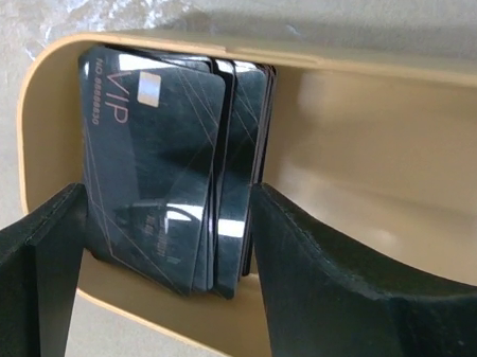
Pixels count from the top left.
Measure the gap from the fingertips to the tan oval tray at [456, 138]. In inches, please. Answer: 3.5 in.
What is the fingertip distance to the black credit cards at [172, 168], in inches? Answer: 0.5 in.
